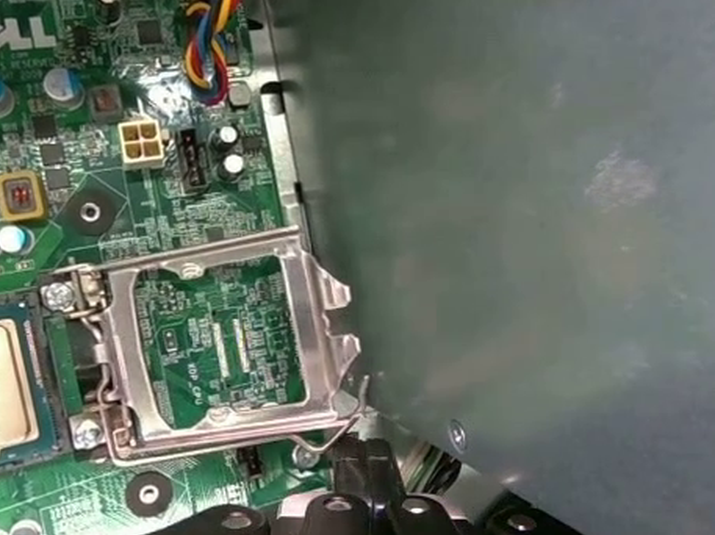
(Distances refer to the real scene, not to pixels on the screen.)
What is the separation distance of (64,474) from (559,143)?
14.3cm

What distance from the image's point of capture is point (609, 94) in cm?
6.6

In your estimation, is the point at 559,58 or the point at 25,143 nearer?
the point at 559,58

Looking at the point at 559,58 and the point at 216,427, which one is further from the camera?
the point at 216,427

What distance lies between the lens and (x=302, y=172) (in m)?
0.176

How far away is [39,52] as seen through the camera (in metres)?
0.151

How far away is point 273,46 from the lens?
0.179 meters

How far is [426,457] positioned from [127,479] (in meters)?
0.080

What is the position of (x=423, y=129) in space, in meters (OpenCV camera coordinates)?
(0.011, -0.023, 0.105)

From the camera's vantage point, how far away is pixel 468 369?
10.6cm

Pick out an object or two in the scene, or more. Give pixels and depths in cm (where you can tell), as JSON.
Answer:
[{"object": "grey case wall", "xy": [556, 194], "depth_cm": 7.7}, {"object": "thin wire lever", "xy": [341, 430]}]

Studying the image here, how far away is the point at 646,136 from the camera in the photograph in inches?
2.45

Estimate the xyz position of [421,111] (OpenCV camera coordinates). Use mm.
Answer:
(11, -26, 105)

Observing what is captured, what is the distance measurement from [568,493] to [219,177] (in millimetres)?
117

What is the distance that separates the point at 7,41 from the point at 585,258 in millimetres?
146

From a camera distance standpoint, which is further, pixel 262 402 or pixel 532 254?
pixel 262 402

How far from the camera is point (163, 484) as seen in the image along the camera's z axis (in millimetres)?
161

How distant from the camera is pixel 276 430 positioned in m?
0.163
